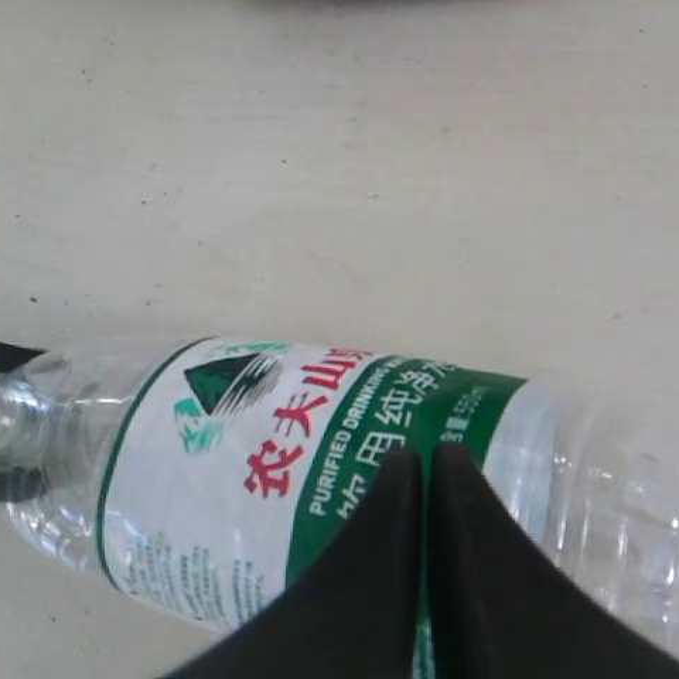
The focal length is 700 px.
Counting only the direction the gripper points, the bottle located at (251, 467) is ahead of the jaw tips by 2cm.
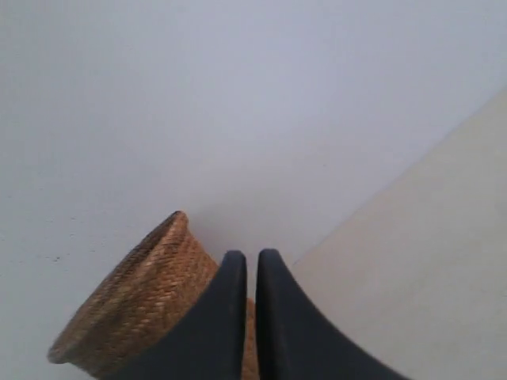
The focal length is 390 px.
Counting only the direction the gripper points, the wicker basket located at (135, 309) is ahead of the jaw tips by 26cm.
